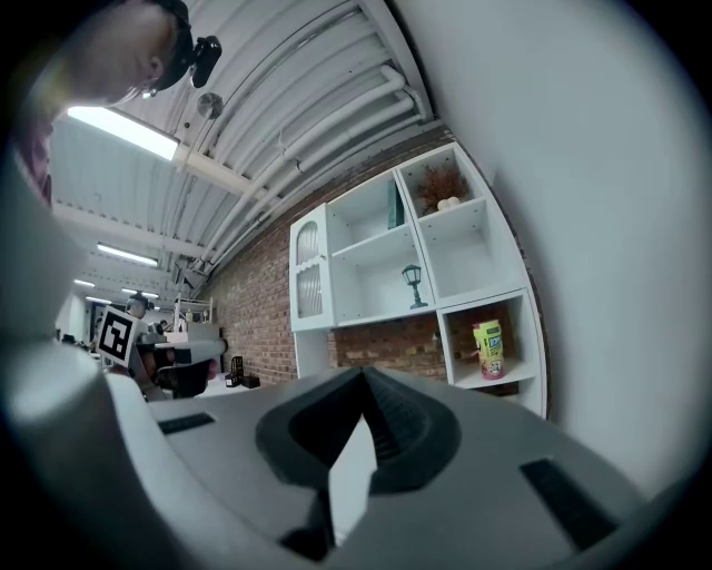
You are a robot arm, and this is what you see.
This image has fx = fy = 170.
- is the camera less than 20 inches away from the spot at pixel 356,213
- nope
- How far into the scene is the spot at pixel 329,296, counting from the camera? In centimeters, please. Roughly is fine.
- Maybe 73 centimeters.
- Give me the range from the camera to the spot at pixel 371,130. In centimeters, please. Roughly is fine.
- Maybe 100 centimeters.
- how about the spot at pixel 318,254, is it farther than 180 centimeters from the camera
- nope
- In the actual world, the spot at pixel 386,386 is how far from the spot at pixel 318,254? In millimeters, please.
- Straight line: 785 millimeters.
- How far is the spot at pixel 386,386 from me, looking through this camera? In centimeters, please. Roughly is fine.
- 8 centimeters or so.
